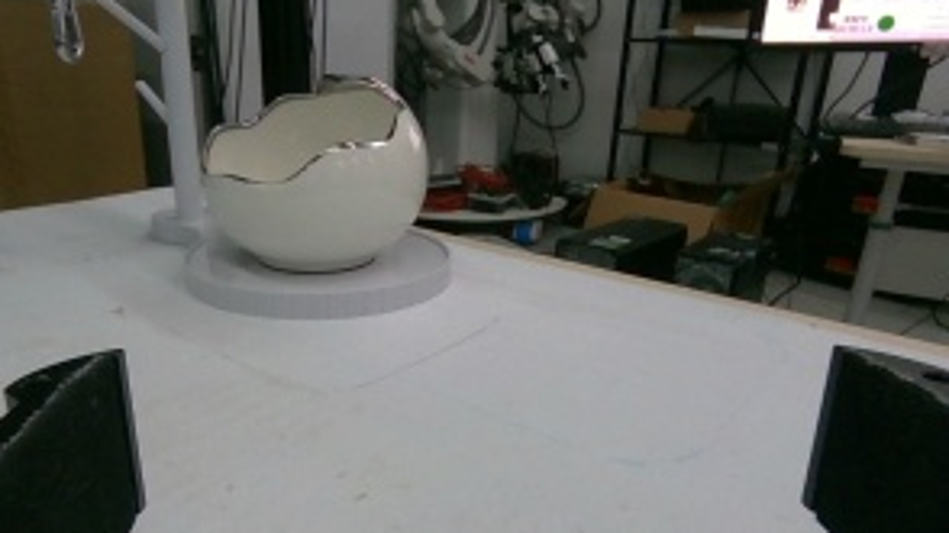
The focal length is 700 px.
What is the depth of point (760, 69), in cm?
286.4
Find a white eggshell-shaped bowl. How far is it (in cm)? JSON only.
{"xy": [314, 172], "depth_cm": 36.0}
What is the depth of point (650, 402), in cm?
29.4
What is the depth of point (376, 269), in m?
0.417
